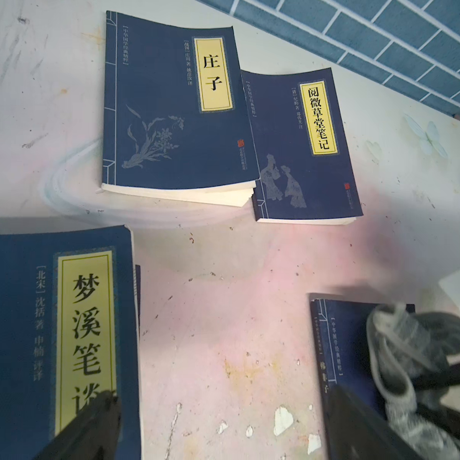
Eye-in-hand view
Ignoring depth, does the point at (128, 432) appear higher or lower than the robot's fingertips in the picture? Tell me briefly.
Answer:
The point at (128, 432) is lower in the picture.
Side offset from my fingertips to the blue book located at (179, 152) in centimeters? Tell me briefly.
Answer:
For the blue book located at (179, 152): 3.9 centimetres left.
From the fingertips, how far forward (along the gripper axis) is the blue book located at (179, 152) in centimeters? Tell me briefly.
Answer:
Around 17.4 centimetres to go.
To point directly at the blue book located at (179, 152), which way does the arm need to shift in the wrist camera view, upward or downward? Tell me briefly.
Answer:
Move up in the image.
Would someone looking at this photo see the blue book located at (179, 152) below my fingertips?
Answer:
No.
